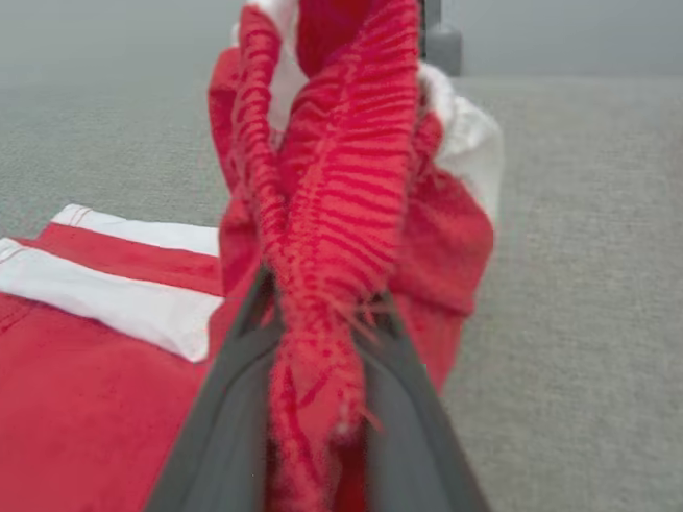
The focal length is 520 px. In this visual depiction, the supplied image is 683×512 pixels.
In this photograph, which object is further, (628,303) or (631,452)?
(628,303)

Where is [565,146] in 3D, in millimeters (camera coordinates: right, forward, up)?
(109, 249, 54)

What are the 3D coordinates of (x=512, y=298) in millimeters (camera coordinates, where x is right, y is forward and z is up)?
(65, 197, -16)

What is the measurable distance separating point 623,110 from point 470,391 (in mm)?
183

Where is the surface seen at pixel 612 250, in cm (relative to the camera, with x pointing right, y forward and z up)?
(10.7, 20.4, 0.2)

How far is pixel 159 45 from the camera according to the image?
2.165 ft

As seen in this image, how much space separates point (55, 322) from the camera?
211 mm

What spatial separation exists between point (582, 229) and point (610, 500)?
0.104 meters

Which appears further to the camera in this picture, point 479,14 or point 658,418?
point 479,14

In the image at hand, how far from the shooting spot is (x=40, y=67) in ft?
2.483

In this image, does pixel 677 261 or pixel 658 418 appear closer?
pixel 658 418

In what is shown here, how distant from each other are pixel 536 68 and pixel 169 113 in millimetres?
420

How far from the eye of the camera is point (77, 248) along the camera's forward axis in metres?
0.238

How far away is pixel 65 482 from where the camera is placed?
0.549 ft

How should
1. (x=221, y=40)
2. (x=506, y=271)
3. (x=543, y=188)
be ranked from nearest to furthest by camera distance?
1. (x=506, y=271)
2. (x=543, y=188)
3. (x=221, y=40)

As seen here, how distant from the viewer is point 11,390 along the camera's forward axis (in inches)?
7.57

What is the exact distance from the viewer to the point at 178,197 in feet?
0.859

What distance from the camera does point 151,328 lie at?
0.194 metres

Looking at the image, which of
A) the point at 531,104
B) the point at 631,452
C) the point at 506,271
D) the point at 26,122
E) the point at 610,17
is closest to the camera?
the point at 631,452

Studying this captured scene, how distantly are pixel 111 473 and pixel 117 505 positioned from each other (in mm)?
11

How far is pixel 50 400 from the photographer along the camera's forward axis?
187 mm

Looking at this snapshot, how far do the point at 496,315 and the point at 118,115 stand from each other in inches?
11.02

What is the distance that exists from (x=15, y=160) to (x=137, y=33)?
0.416 meters
